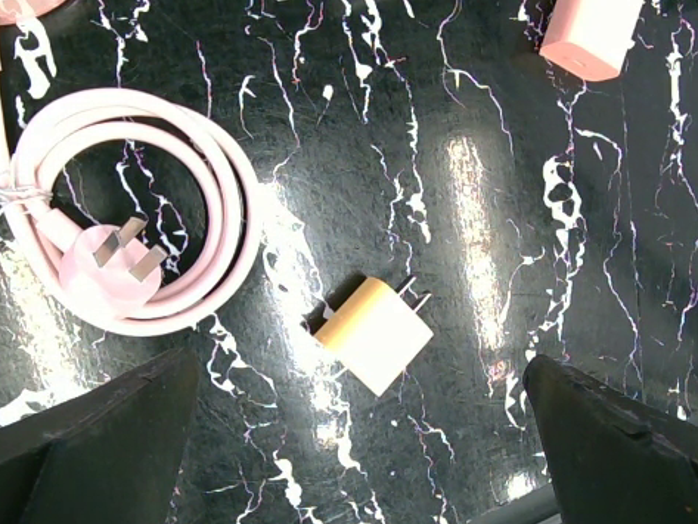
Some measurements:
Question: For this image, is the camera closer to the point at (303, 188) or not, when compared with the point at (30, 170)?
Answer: no

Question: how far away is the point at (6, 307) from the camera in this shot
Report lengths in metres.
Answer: The camera is 0.244 m from the point at (6, 307).

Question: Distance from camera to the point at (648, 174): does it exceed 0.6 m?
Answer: no

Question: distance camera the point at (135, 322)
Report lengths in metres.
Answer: Maybe 0.250 m.

